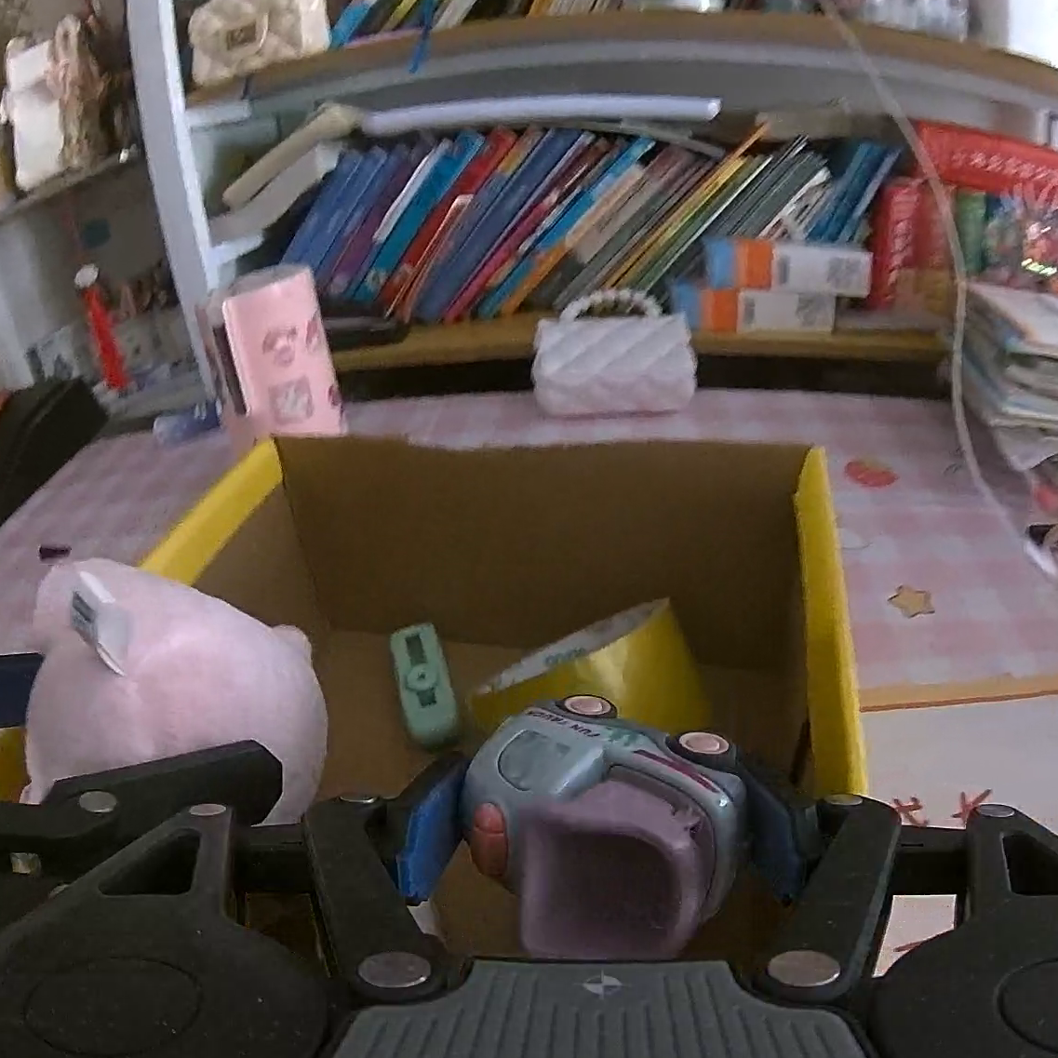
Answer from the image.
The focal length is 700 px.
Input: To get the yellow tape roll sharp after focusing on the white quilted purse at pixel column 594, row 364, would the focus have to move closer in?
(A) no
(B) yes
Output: B
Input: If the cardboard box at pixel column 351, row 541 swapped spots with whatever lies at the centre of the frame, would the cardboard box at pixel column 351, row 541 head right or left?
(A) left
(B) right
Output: B
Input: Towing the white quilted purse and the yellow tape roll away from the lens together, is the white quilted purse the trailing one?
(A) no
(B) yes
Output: A
